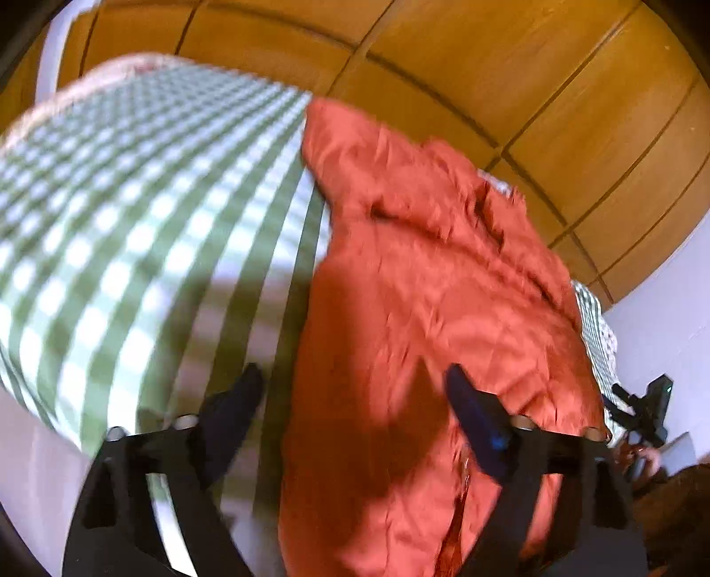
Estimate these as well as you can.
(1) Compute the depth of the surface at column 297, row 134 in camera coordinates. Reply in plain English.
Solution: The depth of the surface at column 297, row 134 is 28 cm.
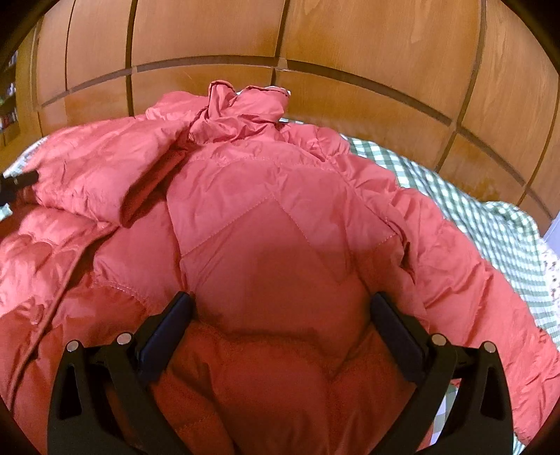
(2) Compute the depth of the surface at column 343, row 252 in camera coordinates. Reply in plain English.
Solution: The depth of the surface at column 343, row 252 is 12 cm.
